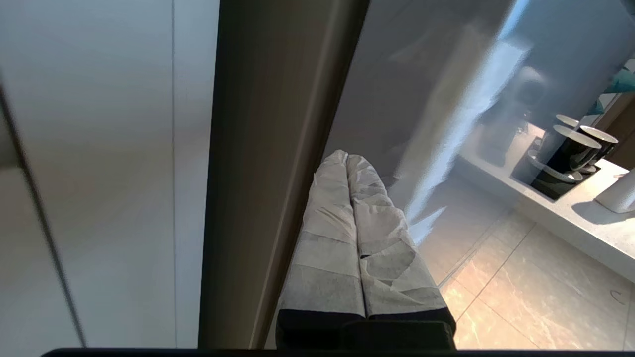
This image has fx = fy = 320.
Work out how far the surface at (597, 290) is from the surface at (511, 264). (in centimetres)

Close to 44 centimeters.

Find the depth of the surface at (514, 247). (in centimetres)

176 centimeters from the camera.

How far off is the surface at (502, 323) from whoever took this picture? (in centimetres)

The camera is 136 centimeters from the surface at (502, 323).

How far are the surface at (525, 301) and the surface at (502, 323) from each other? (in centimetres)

My estimate is 21 centimeters.

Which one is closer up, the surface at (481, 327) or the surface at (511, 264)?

The surface at (481, 327) is the nearer one.

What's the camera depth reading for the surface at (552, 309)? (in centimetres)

Depth: 147 centimeters.

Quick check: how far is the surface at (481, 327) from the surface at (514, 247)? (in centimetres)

About 64 centimeters, straight-line.

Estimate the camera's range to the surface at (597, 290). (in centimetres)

Depth: 162 centimeters.

